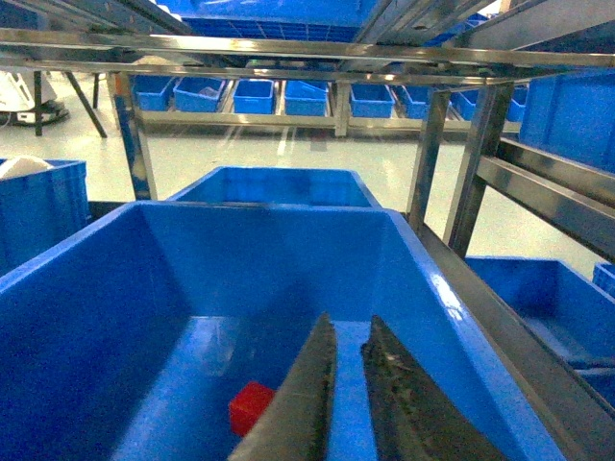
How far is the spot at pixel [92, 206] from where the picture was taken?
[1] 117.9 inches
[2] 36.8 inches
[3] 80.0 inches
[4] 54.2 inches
[2]
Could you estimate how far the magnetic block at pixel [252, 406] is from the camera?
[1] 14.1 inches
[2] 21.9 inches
[1]
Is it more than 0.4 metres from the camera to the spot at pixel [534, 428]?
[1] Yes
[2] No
[2]
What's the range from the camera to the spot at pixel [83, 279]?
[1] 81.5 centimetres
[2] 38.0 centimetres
[2]
